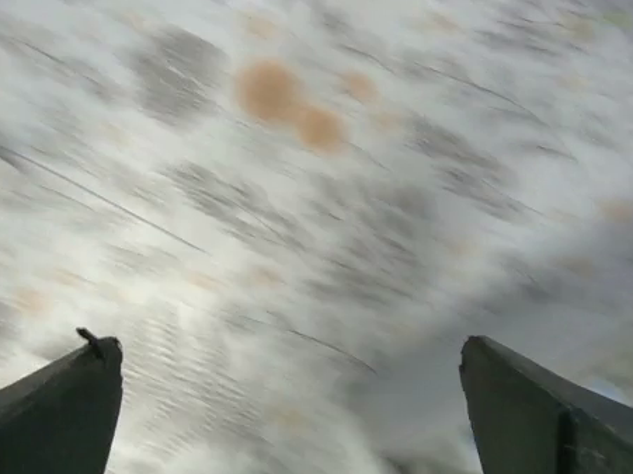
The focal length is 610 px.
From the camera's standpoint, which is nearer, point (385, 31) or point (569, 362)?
point (569, 362)

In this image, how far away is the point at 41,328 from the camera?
1.257 feet

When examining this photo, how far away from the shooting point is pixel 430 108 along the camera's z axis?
1.350 ft

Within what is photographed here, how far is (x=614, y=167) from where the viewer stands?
0.428 m

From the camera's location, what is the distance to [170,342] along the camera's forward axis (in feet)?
1.291

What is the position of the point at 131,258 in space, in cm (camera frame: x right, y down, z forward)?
(-12.0, 1.4, 38.9)

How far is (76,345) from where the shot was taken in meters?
0.386

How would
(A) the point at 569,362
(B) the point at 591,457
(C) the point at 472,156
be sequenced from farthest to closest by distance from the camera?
(C) the point at 472,156, (A) the point at 569,362, (B) the point at 591,457

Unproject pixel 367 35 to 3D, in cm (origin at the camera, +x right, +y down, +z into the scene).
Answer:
(3.3, -13.1, 40.5)

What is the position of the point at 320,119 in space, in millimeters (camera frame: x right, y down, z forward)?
(2, -76, 403)

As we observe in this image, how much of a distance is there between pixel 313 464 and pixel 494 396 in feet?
1.011

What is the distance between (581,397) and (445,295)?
31.7 cm

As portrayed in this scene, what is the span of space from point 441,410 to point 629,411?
0.740 ft

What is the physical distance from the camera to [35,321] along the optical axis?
382 millimetres

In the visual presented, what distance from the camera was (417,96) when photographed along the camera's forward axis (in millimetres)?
410

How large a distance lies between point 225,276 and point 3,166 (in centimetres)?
15.6

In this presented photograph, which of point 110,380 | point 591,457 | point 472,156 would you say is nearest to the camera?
point 591,457

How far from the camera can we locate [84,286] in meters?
0.386

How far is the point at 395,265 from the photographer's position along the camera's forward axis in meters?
0.411

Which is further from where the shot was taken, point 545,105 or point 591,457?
point 545,105

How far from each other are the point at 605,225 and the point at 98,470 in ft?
1.290

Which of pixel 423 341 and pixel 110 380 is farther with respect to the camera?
pixel 423 341

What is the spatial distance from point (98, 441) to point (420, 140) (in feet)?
1.062
